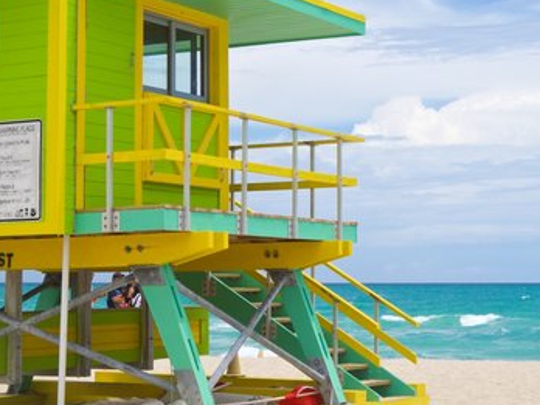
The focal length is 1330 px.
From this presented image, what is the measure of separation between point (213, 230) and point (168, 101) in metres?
1.42

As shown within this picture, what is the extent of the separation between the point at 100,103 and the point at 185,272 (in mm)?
3836

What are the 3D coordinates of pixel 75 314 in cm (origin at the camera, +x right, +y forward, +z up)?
(-237, 1664, -136)

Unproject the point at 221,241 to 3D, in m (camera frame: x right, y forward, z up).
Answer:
(-0.51, 14.05, -0.40)

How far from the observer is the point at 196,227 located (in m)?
13.8

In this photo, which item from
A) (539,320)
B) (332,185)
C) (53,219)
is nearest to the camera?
(53,219)

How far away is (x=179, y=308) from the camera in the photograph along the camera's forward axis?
14228 millimetres

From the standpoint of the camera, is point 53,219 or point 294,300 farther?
point 294,300

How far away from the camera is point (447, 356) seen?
48365 millimetres

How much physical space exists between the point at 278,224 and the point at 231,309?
9.45 ft

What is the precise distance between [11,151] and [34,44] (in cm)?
114

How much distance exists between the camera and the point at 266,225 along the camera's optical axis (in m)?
15.3

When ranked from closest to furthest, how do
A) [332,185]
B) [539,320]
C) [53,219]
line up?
[53,219] < [332,185] < [539,320]

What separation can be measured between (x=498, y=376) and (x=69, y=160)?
13962 millimetres

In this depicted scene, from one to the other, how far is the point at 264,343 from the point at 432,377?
10072 millimetres

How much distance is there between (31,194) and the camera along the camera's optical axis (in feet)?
45.8

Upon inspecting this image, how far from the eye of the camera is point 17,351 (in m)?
16.4

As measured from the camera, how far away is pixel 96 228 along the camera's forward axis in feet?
45.4

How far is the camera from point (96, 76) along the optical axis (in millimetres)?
14337

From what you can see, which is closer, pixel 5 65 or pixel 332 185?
pixel 5 65

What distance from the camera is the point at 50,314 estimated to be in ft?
48.0

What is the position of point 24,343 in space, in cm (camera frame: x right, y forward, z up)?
(-302, 1684, -173)

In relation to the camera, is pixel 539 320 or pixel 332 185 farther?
pixel 539 320
